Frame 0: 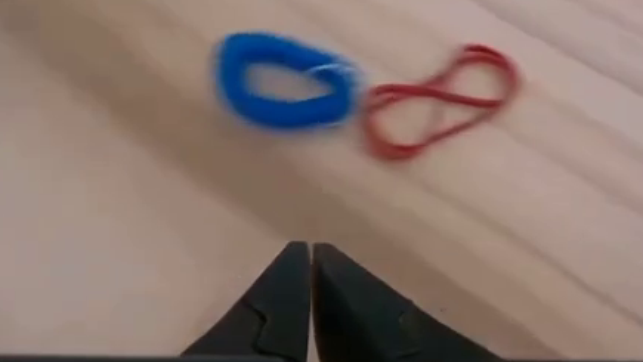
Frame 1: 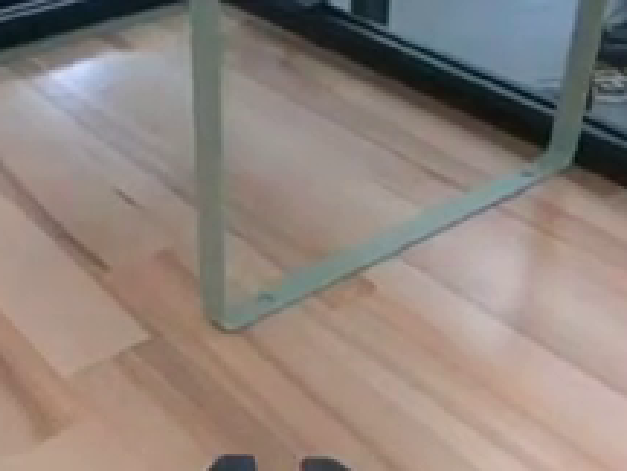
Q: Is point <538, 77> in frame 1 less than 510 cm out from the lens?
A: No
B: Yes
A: B
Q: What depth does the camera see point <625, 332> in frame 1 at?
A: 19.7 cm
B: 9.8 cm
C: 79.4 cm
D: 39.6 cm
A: D
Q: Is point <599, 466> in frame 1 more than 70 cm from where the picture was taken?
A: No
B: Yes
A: A
